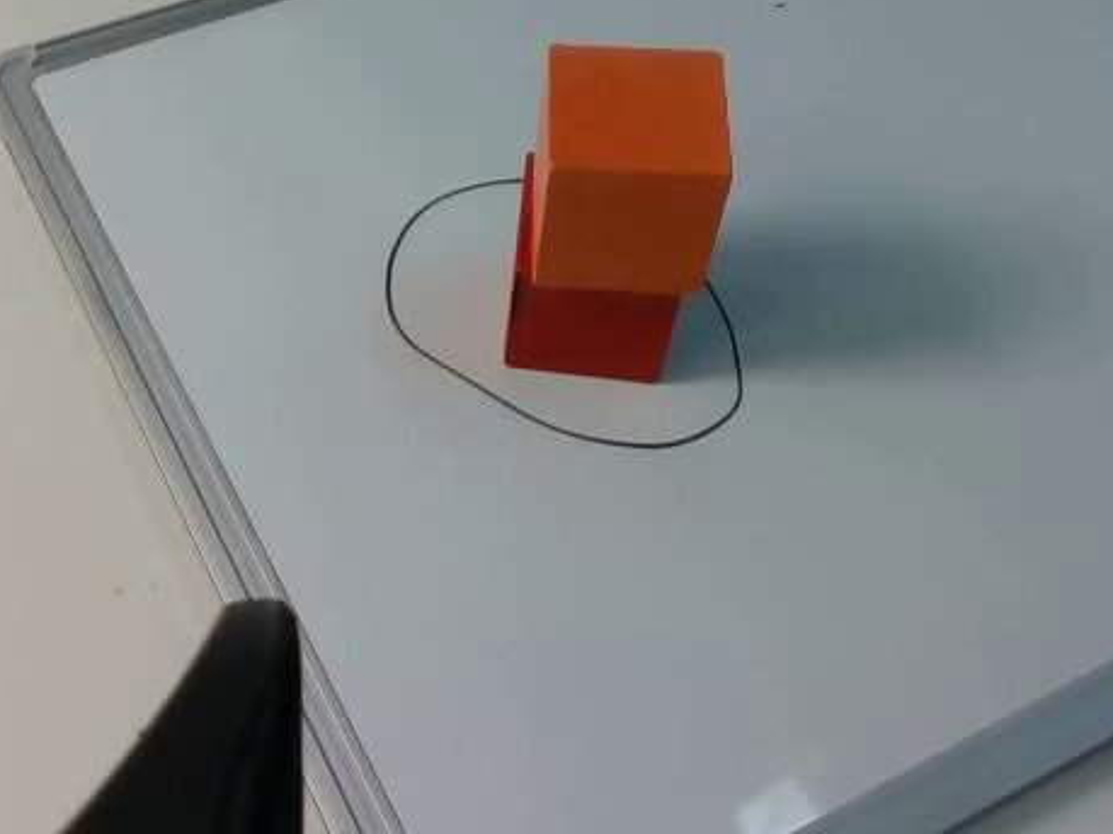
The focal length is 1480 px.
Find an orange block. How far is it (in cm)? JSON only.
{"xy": [634, 161], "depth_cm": 39.8}
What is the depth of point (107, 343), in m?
0.489
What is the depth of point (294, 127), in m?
0.555
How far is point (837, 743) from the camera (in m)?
0.396
